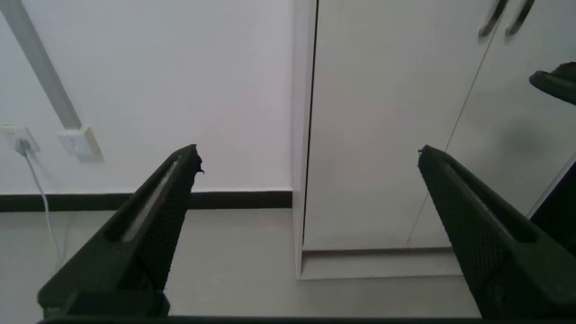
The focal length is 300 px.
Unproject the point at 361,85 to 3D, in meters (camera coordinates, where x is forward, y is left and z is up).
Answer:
(0.381, -0.098, 0.104)

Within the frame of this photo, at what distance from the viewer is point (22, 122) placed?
2.140ft

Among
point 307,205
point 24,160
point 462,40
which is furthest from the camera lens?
point 24,160

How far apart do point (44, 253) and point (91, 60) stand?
0.489 m

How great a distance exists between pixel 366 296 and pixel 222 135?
0.491 metres

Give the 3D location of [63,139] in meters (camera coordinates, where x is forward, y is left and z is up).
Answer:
(0.660, 0.501, 0.058)

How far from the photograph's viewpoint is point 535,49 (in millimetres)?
365

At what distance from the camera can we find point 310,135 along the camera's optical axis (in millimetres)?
423

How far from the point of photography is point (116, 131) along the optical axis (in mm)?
674

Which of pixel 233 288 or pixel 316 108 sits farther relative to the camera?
pixel 233 288

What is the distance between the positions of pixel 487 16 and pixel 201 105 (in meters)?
0.522

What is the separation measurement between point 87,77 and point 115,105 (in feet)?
0.237

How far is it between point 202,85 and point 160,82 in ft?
0.277

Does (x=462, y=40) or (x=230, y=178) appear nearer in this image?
(x=462, y=40)

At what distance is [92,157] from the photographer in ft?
2.333

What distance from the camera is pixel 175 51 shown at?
1.900ft

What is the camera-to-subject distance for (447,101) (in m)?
0.402

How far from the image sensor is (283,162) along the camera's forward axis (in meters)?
0.741

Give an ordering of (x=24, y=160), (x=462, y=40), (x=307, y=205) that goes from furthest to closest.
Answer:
(x=24, y=160)
(x=307, y=205)
(x=462, y=40)

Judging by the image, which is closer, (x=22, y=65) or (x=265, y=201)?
(x=22, y=65)

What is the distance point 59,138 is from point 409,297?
0.863 metres

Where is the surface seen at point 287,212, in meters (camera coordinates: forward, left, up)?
(0.802, -0.004, -0.128)

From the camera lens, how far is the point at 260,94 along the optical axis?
635 mm
